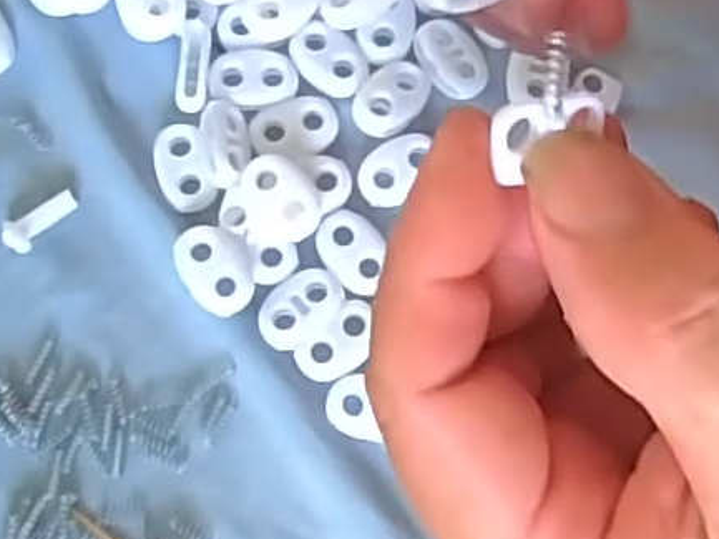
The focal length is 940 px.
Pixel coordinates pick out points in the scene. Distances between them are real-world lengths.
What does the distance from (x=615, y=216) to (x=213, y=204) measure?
12.2 cm

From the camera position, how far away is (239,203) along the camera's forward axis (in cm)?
22.6

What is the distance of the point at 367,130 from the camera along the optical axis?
236mm

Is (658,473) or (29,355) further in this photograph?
(29,355)

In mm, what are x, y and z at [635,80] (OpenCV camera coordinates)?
(71, -49, 248)

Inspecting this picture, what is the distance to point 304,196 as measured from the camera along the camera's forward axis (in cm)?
22.5

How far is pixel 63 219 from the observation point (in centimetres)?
23.0

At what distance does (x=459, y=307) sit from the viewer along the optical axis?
0.436 feet

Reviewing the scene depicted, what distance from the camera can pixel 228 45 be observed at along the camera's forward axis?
0.774 feet

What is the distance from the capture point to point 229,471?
8.83 inches

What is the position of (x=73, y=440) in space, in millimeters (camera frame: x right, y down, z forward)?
(-68, 41, 221)

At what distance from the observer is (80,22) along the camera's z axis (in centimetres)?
23.3

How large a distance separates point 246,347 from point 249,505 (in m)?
0.037

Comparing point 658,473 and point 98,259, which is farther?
point 98,259

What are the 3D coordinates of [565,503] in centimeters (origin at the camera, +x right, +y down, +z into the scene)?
(2.7, 3.1, 12.8)

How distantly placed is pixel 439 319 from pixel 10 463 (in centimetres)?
13.4

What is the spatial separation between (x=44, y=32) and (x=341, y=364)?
0.372 ft

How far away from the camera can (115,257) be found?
23.0 centimetres

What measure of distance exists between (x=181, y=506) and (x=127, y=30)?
118 millimetres

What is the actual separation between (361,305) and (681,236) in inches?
4.38
